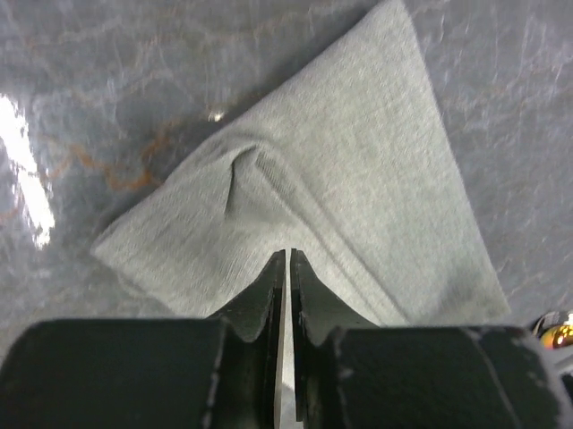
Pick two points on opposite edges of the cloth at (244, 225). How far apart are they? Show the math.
Actual size ≈ 19.5 cm
Edge pixels: (116, 269), (452, 156)
Apparent size = √((452 - 116)² + (269 - 156)²) = 354 px
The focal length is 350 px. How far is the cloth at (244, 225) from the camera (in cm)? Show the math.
Depth = focal length × actual size / apparent size = 350 × 19.5 / 354 = 19.3 cm
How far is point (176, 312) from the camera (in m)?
0.17
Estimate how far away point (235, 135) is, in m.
0.15
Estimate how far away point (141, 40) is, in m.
0.13
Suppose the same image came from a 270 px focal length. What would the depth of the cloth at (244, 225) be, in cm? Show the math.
Depth = focal length × actual size / apparent size = 270 × 19.5 / 354 = 14.9 cm
